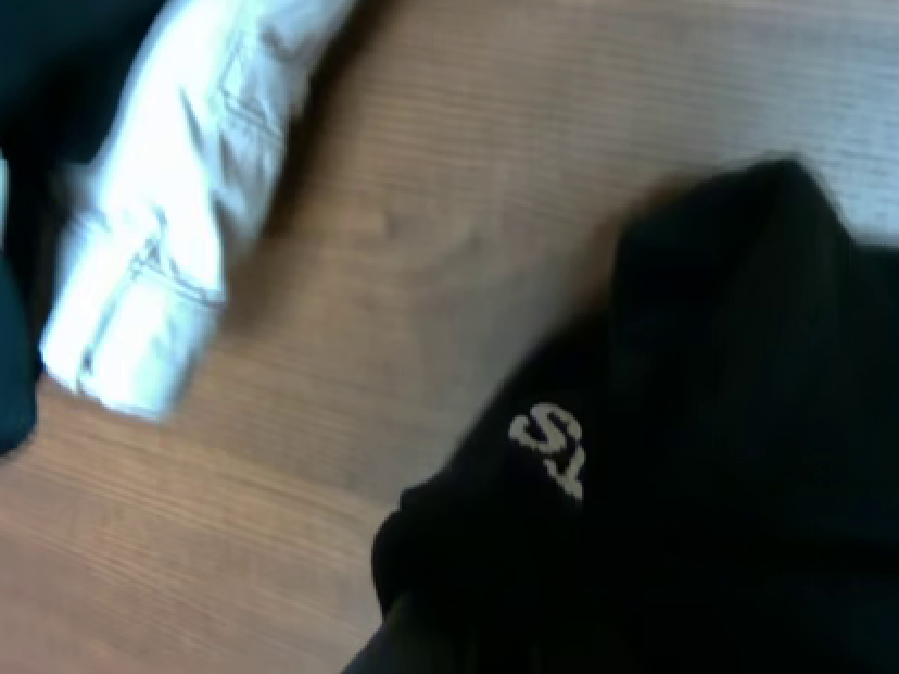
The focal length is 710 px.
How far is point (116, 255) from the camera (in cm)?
19.4
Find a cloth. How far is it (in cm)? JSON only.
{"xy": [815, 468], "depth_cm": 21.5}
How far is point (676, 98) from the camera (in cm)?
24.7
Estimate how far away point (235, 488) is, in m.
0.316
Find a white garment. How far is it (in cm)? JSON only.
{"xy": [172, 188], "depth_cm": 19.1}
